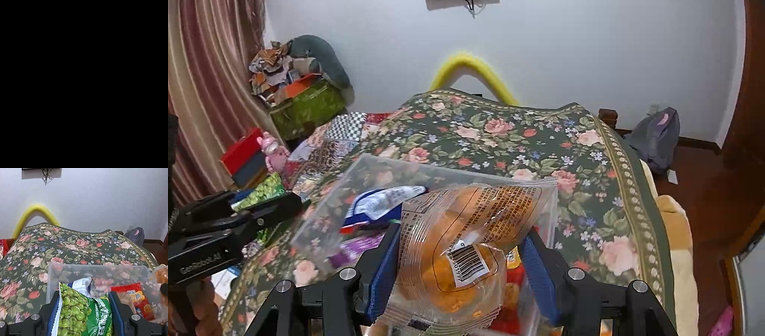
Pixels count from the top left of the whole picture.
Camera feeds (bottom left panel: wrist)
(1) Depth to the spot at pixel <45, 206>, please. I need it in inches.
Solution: 47.5 in
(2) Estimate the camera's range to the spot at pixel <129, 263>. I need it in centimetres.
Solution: 45.1 cm
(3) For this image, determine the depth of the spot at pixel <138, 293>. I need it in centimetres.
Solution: 27.1 cm
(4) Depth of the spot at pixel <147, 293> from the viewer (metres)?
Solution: 0.273 m
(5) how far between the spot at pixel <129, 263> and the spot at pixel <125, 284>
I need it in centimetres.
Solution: 15.4 cm
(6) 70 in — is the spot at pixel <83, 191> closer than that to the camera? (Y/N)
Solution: Y
